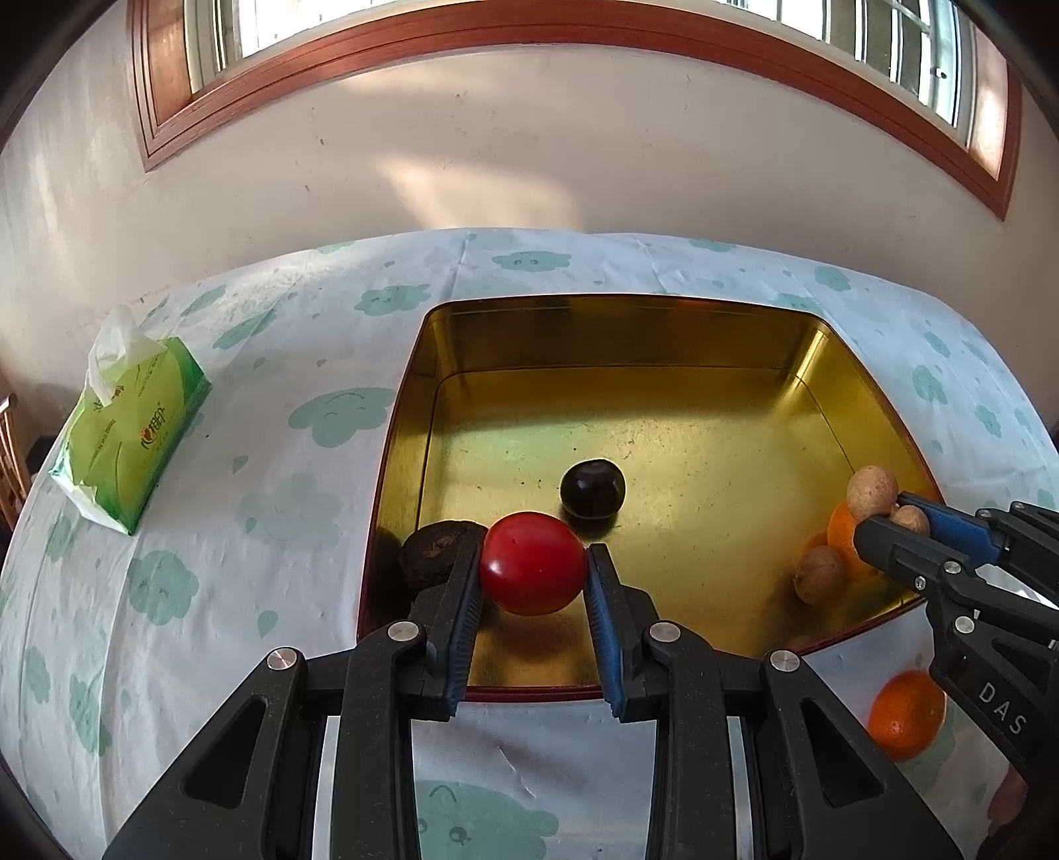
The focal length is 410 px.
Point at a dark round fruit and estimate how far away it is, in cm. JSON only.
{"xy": [594, 488], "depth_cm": 16.0}
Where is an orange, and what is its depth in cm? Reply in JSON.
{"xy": [840, 526], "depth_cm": 13.9}
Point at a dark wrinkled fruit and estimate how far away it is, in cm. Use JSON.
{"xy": [428, 554], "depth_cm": 13.5}
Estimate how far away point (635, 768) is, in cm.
10.7
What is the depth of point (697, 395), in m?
0.22
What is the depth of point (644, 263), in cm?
32.5
